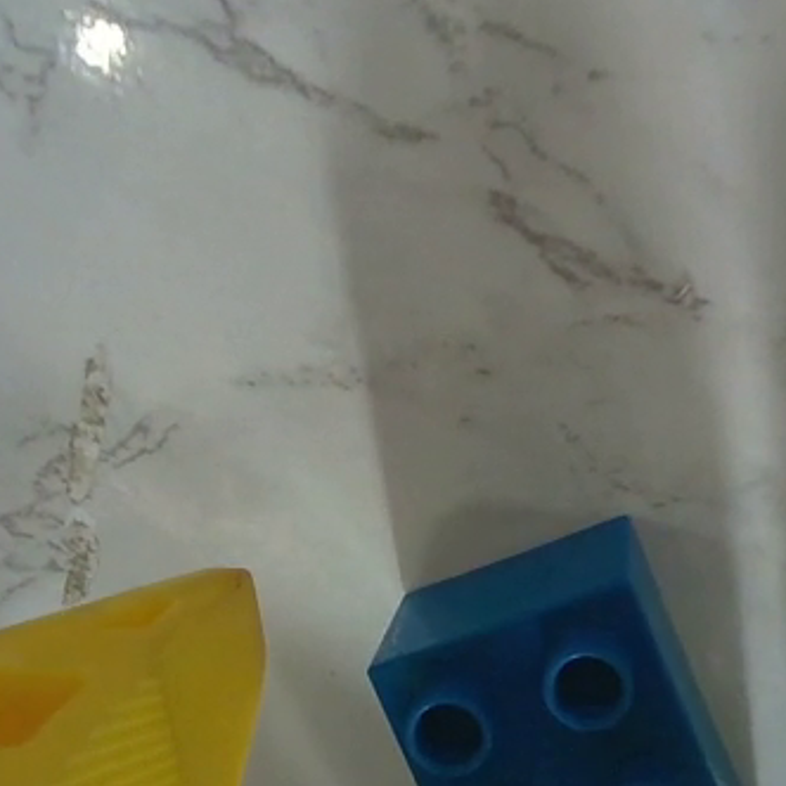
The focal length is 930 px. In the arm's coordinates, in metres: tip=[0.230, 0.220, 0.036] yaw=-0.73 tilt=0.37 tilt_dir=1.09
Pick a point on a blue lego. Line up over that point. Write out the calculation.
Blue lego: pixel (531, 680)
Going straight down, the gripper lands at: (545, 599)
Error right in the image: about -0.002 m
Error up in the image: about -0.008 m
Image right, in the arm's axes = (cos(yaw), sin(yaw)) = (cos(-0.73), sin(-0.73)) = (0.745, -0.667)
Image up, in the arm's axes = (-sin(yaw), cos(yaw)) = (0.667, 0.745)
Move = error right * image right + error up * image up = -0.002 * (0.745, -0.667) + (-0.008) * (0.667, 0.745) = (-0.007, -0.005) m
Goal = tip + move = (0.230, 0.220) + (-0.007, -0.005) = (0.223, 0.215) m
Length of the move = sqrt((-0.007)^2 + (-0.005)^2) = 0.009 m
Lined up before the move (within 0.02 m)? 0.009 < 0.02, so yes
